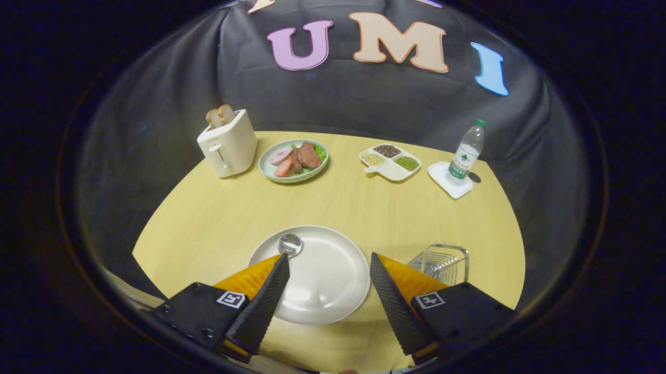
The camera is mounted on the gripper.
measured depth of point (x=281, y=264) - 12.0 centimetres
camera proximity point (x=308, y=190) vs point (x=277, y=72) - point (x=308, y=190)
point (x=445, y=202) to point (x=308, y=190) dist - 35.2 centimetres
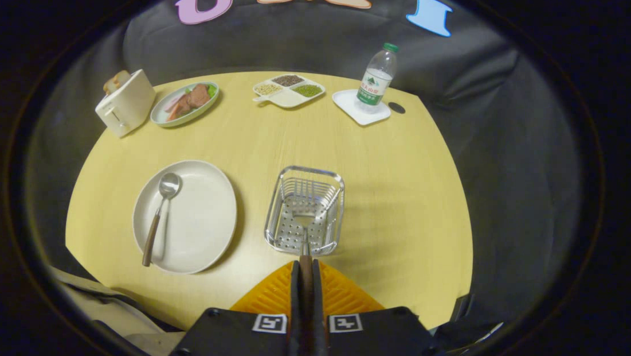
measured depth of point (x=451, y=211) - 33.5 centimetres
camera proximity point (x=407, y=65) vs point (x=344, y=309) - point (x=344, y=309)
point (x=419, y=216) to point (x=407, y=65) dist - 56.3 centimetres
